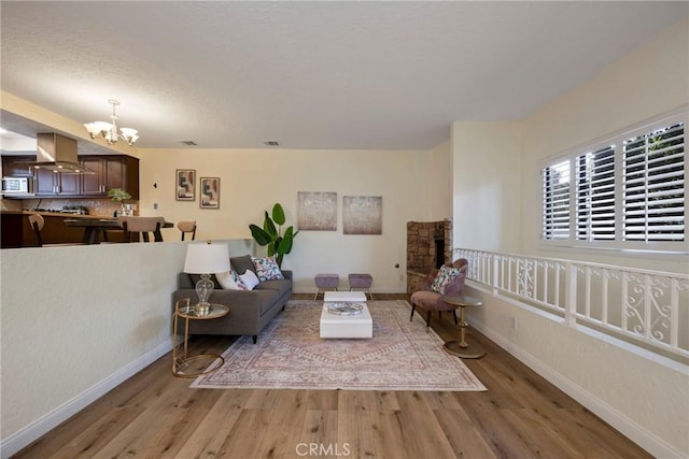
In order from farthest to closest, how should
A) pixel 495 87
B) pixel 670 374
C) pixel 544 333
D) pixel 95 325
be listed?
pixel 495 87
pixel 544 333
pixel 95 325
pixel 670 374

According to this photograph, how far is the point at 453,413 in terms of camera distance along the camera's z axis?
1816mm

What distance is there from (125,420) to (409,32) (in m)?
3.53

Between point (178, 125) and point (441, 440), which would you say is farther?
point (178, 125)

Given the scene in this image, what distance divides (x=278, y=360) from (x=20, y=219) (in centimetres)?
390

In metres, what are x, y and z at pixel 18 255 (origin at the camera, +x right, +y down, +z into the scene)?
(-1.88, 0.15, 1.49)

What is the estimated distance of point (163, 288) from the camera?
264 cm

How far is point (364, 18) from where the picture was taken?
1.99 m

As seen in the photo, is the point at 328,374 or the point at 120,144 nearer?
the point at 328,374

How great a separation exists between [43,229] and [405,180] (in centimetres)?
589

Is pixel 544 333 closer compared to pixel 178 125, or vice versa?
pixel 544 333

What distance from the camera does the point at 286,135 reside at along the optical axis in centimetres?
455

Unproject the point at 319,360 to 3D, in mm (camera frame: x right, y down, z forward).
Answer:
(-246, 1279, 2521)

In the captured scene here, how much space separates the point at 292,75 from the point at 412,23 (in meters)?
1.31

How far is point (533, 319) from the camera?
2.46 meters

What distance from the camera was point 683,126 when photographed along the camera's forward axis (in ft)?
6.95

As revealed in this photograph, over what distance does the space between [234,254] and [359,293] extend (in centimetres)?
223

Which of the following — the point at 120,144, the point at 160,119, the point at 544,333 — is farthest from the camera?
the point at 120,144

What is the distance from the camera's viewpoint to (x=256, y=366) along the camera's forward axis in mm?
2422

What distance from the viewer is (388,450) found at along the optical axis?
1.50 m

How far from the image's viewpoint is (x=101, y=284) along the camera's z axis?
1982mm

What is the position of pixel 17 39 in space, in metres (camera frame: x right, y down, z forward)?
(-2.81, -1.64, 2.22)

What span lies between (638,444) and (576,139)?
299cm
